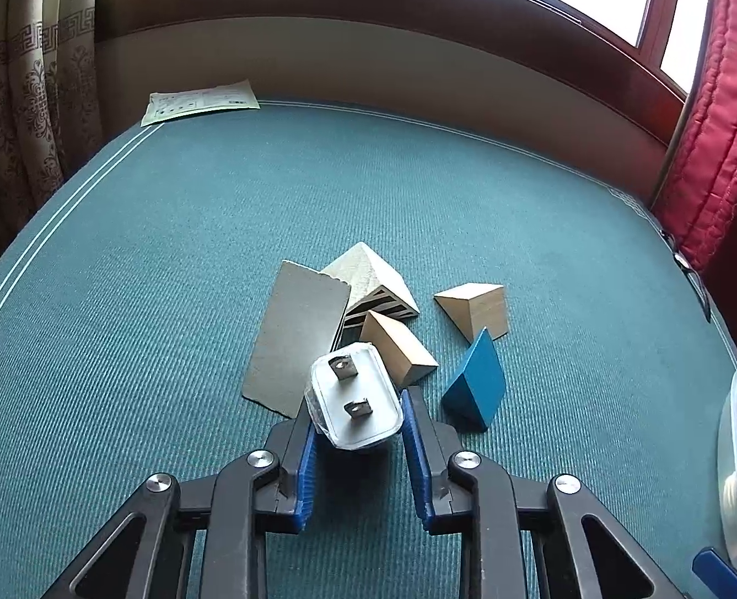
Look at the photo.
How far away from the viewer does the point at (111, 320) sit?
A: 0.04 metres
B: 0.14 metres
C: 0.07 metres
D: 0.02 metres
B

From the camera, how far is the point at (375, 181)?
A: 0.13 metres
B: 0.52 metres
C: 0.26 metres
C

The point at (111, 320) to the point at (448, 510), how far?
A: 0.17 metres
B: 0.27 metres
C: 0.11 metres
A

